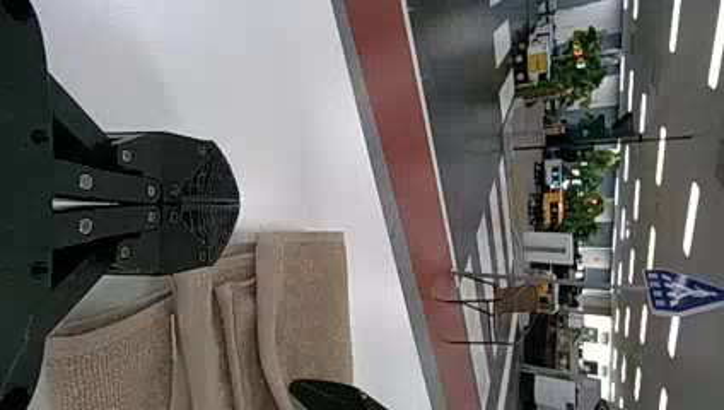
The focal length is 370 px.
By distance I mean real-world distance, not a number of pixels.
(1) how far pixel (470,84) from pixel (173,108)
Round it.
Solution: 4.79 m.
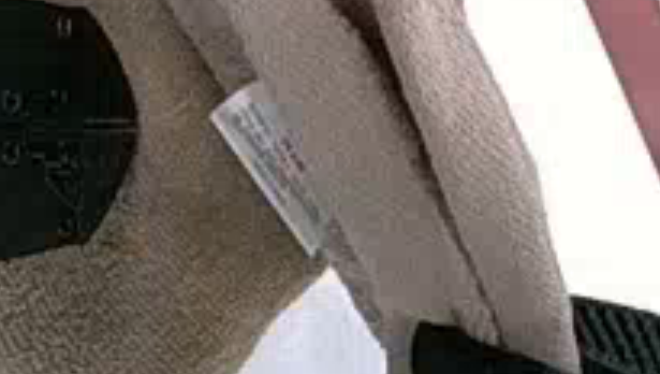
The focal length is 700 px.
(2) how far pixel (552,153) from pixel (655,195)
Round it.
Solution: 0.16 m.
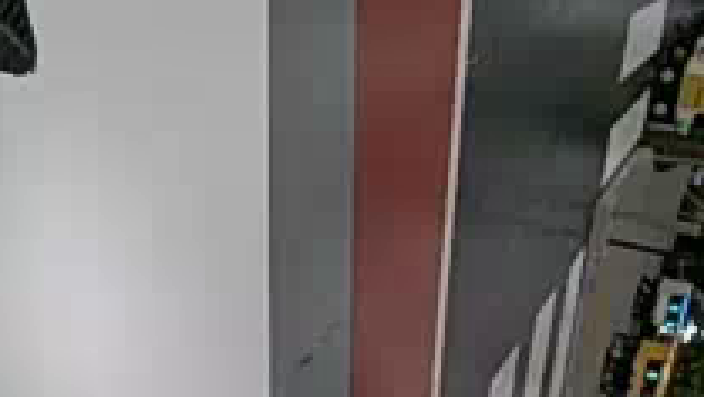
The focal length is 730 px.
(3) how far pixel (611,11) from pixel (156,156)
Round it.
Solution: 5.81 m.
